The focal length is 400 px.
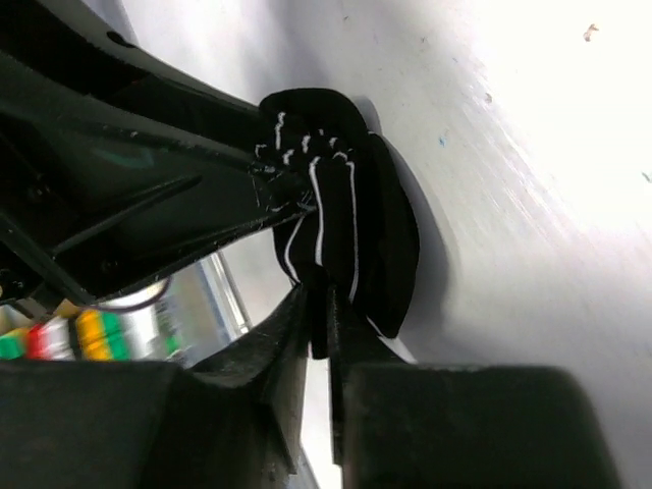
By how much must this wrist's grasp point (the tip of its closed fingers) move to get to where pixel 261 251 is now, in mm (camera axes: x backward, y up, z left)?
(-98, 13, 40)

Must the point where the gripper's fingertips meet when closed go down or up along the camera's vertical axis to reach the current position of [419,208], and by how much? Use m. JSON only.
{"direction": "up", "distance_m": 0.028}

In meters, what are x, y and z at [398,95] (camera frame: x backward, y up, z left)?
(-0.112, 0.041, -0.018)

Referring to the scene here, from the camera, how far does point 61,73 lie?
0.435 feet

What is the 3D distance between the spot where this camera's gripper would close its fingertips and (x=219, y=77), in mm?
151

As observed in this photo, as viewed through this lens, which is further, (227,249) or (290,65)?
(227,249)

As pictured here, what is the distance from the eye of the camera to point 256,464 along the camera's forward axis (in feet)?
0.198

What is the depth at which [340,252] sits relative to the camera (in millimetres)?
127

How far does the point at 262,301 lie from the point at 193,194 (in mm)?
163

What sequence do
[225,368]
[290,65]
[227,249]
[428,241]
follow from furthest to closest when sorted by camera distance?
[227,249]
[290,65]
[428,241]
[225,368]

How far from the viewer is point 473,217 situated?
101 mm

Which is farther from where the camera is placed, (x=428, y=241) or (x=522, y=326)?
(x=428, y=241)

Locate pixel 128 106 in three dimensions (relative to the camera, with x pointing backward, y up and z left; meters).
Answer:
(-0.137, 0.047, 0.071)

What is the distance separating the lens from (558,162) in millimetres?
79

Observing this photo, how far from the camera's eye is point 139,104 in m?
0.136

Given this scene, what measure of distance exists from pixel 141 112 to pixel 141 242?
0.046 m

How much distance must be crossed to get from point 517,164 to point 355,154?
5.0 centimetres

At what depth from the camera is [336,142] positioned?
0.400ft

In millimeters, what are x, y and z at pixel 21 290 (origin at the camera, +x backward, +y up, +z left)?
(-125, -15, 99)

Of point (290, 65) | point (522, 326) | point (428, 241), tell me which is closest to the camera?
point (522, 326)

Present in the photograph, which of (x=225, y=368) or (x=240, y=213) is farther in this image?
(x=240, y=213)

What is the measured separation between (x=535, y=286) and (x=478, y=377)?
67mm

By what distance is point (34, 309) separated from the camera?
0.415ft

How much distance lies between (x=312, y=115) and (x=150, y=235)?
6.5 cm

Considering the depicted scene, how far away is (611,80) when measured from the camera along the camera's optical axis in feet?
0.221

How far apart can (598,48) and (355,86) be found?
7.2cm

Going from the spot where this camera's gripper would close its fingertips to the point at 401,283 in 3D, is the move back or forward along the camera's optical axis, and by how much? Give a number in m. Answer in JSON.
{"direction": "back", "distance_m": 0.027}
